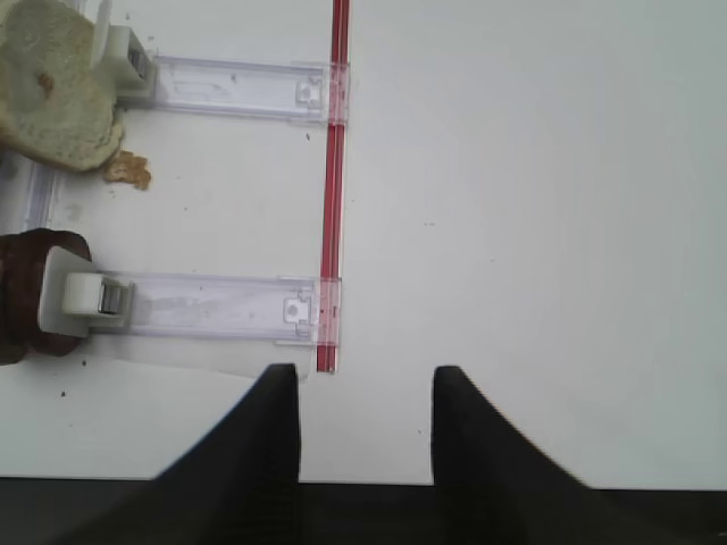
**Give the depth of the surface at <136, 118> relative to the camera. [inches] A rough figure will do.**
13 inches

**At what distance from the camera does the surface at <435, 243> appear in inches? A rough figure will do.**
13 inches

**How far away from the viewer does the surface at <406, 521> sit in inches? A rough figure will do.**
12 inches

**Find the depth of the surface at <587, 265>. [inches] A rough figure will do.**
13 inches

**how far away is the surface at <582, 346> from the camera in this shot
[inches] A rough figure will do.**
13 inches

